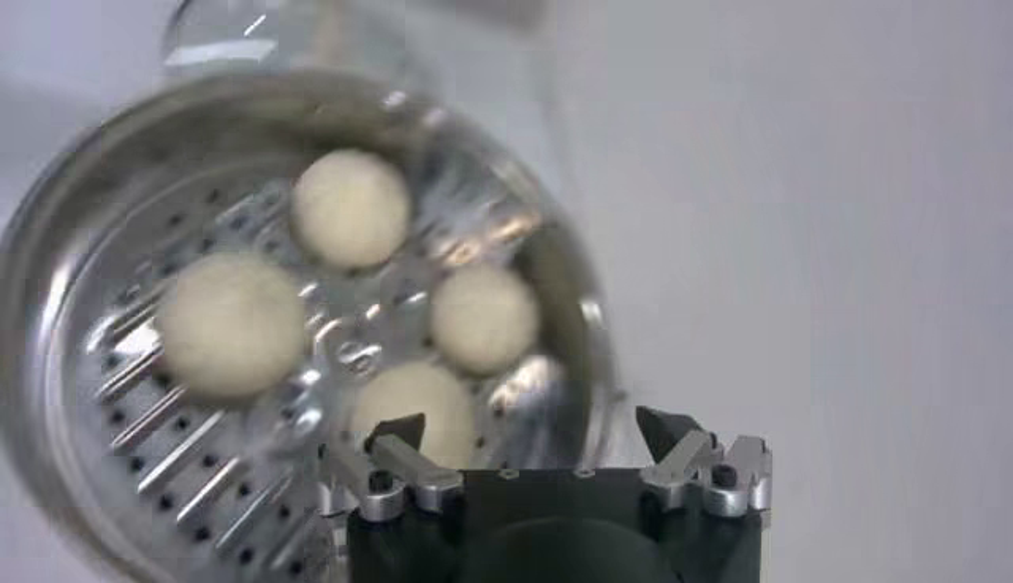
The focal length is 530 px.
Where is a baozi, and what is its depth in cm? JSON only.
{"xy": [352, 206], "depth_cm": 31.7}
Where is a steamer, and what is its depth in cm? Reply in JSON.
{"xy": [48, 240], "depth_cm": 22.1}
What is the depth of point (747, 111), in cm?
48.4
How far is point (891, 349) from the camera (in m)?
0.370
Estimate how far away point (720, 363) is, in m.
0.478
